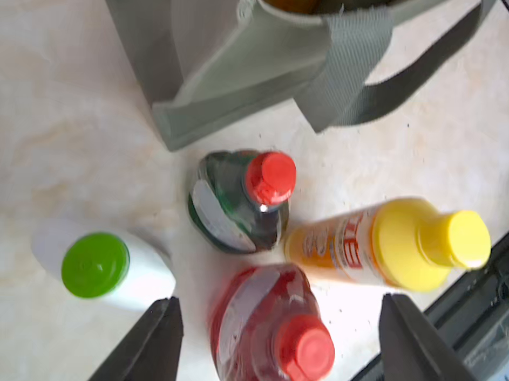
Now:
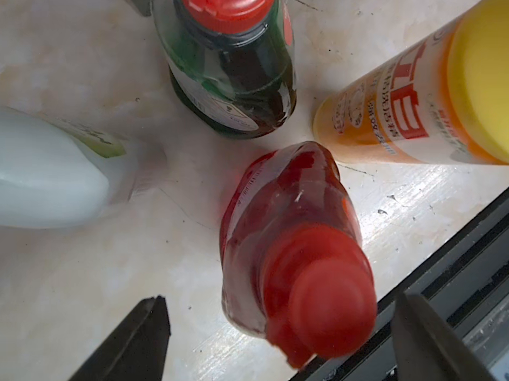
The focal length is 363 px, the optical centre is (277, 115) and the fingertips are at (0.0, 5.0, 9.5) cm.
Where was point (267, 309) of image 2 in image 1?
[280, 360]
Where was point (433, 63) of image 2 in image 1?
[366, 228]
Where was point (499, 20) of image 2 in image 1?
[395, 215]
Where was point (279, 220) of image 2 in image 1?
[281, 314]
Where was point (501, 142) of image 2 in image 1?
[395, 276]
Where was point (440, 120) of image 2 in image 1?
[369, 260]
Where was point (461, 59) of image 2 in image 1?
[378, 231]
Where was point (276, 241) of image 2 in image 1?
[282, 324]
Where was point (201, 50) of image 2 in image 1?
[239, 203]
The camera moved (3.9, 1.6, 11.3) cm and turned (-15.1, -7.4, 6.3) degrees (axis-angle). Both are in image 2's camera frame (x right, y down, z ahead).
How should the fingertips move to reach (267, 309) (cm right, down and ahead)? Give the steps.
Match in image 1: (280, 360)
Lens distortion: small
Without the rotation = (280, 360) rotated by (15.1, 7.4, -6.3) degrees = (343, 238)
Disparity in x = 343 - 267 = 76 px
Pixels from centre = 343 - 277 = 66 px
Depth = (focal length × move right - pixels from centre × move ahead) / disparity = (363 × 3.9 - 66 × 11.3) / 76 = (1415.7 - 745.8) / 76 = 669.9 / 76 = 8.8 cm
Right of the camera ≈ -0.2 cm
Down from the camera ≈ 4.5 cm
Offset = (right, down, depth) - fingertips = (-0.2, 4.5, 8.8) - (0.0, 5.0, 9.5) = (-0.2, -0.5, -0.7) cm
Is that point where the fingertips would close? yes
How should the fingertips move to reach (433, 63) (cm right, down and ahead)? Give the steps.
Match in image 1: (366, 228)
Lens distortion: small, but non-square pixels can throw off triangulation
Depth ≈ 12.5 cm
Right of the camera = (x - centre x) × depth / focal length = (433 - 277) × 12.5 / 363 = 5.4 cm
Down from the camera = (y - centre y) × depth / focal length = (63 - 115) × 12.5 / 363 = -1.8 cm
Offset = (right, down, depth) - fingertips = (5.4, -1.8, 12.5) - (0.0, 5.0, 9.5) = (5.4, -6.8, 3.0) cm
Is that point where the fingertips would close? no
